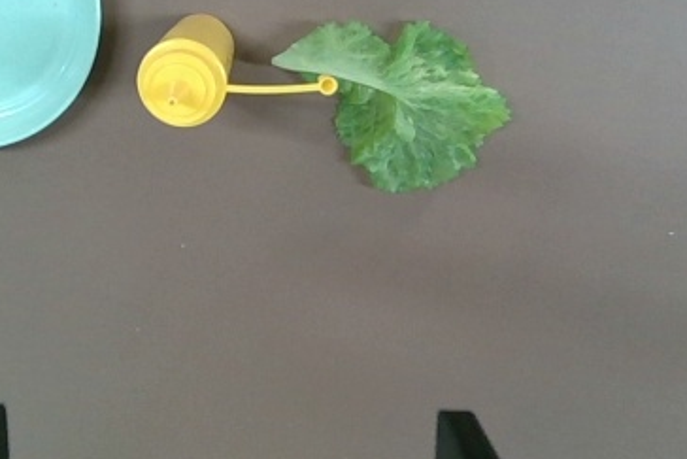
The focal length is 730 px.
lateral and vertical fingertip move to the yellow squeeze bottle at pixel <187, 70>: 33 mm left, 80 mm up
the ruffled lettuce leaf at pixel <412, 104> left-right relation to gripper: right
gripper advance to level with the ruffled lettuce leaf at pixel <412, 104>: 359 mm
